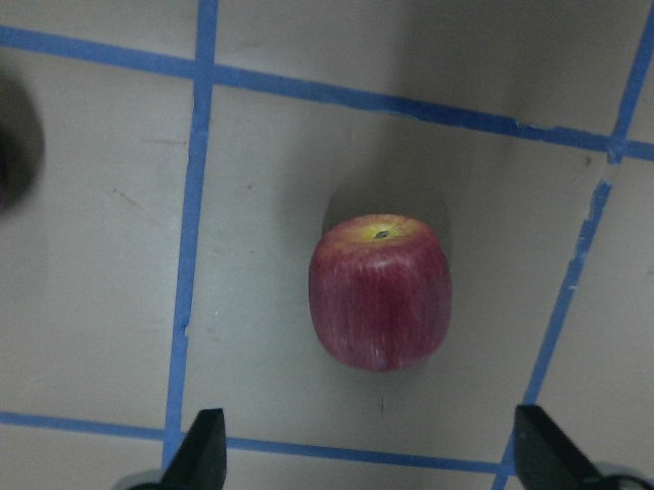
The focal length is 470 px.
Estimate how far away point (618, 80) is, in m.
0.234
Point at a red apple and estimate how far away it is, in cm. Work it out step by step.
Pixel: (380, 285)
Opposite edges: (380, 214), (380, 370)
Apparent size = 370 - 214 = 156 px
Actual size: about 7.9 cm
Depth = focal length * actual size / apparent size = 470 * 7.9 / 156 = 23.8 cm
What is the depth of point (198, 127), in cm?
23.3
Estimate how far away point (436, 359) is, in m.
0.278
